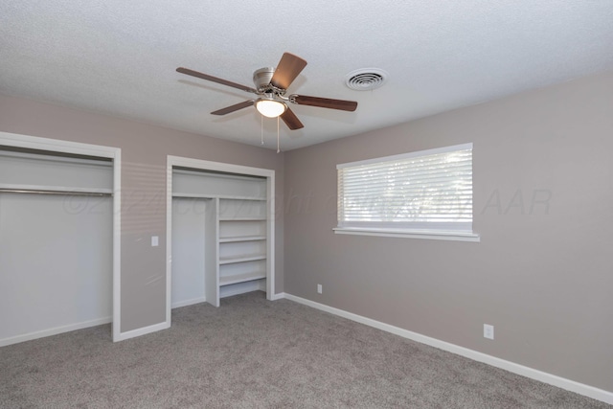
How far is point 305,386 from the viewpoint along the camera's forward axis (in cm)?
249

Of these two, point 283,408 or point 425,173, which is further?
point 425,173

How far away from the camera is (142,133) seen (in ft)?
11.8

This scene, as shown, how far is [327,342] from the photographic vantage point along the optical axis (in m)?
3.30

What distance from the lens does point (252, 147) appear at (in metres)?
4.66

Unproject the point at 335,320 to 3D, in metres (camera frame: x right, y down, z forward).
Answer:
(0.37, 1.46, 3.97)

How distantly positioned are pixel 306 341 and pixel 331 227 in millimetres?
1533

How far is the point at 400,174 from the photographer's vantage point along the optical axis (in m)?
3.55

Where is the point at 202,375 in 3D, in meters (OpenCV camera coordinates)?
(-0.87, 1.44, 2.64)

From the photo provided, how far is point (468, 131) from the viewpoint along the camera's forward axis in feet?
9.82

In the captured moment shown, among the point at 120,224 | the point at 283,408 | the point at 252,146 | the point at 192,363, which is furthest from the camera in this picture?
the point at 252,146

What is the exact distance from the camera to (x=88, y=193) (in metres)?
3.46

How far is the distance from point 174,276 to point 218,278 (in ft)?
2.02

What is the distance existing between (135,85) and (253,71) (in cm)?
105

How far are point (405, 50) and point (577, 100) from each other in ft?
4.95

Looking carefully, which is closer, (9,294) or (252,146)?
(9,294)

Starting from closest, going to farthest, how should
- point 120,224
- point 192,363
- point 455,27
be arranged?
point 455,27 → point 192,363 → point 120,224

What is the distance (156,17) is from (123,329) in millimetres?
3116

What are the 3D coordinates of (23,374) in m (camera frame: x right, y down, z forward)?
(-2.37, 1.42, 2.64)

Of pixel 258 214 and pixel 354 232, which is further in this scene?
pixel 258 214

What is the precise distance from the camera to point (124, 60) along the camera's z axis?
7.09 ft

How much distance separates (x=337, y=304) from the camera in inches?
166

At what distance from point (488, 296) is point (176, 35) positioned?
3.18 meters
